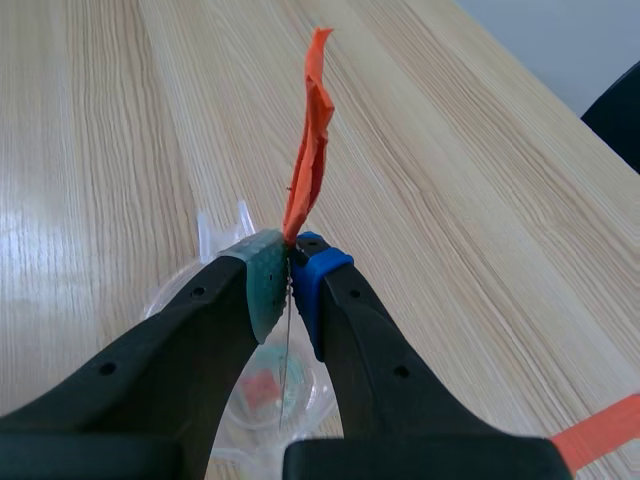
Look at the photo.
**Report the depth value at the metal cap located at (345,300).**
The camera can't see the metal cap from here.

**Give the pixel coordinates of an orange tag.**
(307,151)

